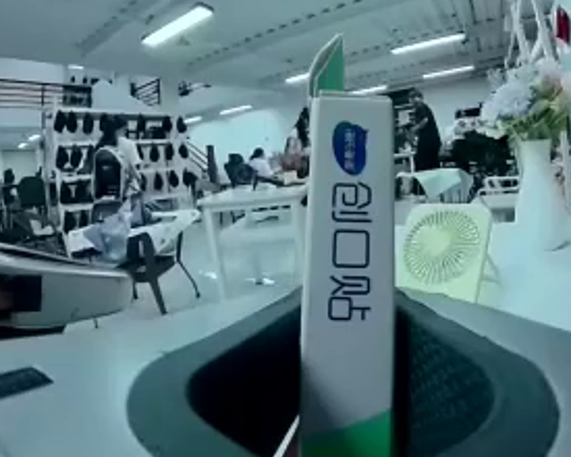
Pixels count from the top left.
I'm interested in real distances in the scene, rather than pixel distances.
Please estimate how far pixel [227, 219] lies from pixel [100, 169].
Roughly 216.3 cm.
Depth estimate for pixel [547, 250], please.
Roughly 44.6 cm.
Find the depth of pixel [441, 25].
Roughly 327.9 cm.
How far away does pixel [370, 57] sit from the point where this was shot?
Roughly 391.5 cm.
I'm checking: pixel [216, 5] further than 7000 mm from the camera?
Nope.
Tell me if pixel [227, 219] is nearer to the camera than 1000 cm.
Yep.
